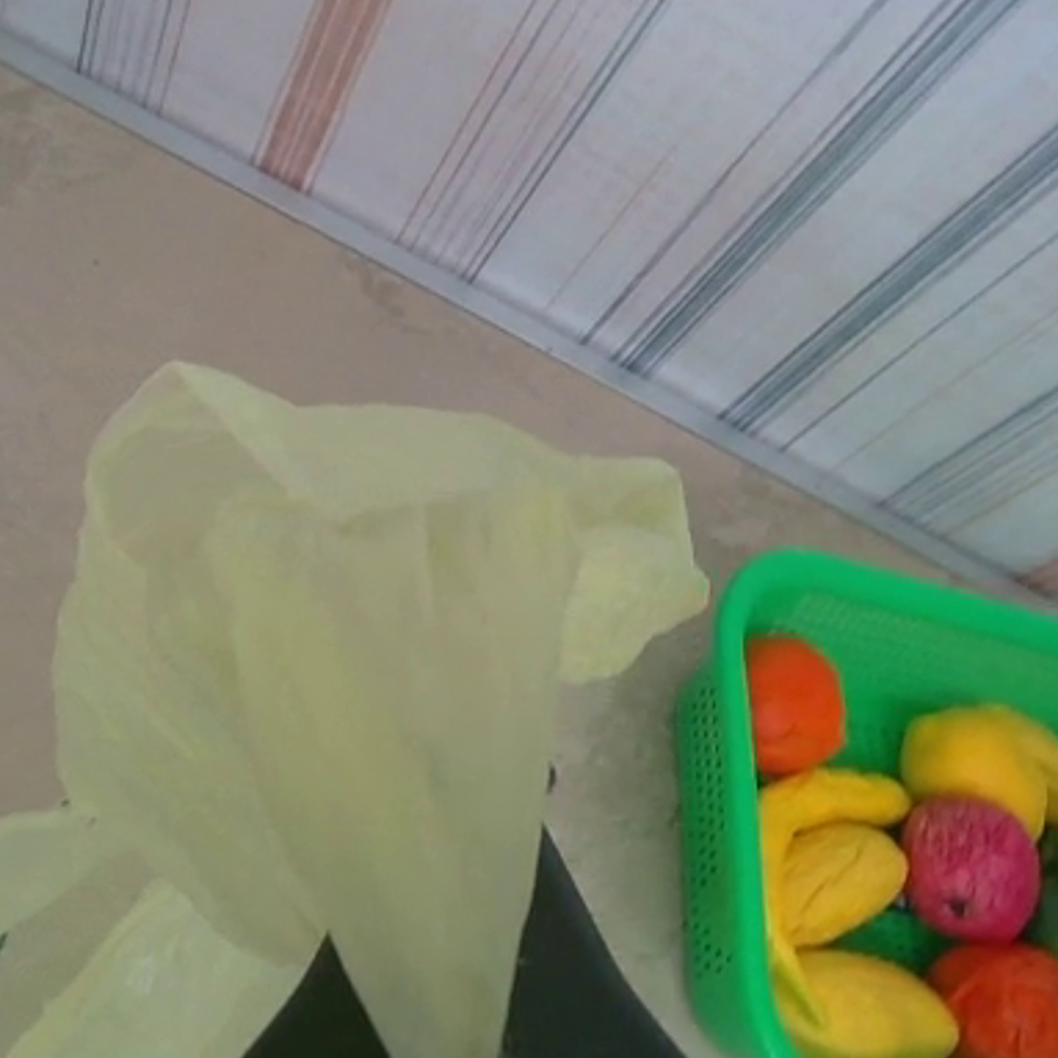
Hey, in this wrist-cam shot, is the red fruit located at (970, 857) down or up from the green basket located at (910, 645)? Down
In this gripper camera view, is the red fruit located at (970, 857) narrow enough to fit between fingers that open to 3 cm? No
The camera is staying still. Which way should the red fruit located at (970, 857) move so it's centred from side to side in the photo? Left
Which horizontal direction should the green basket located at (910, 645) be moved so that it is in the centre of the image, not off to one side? Left
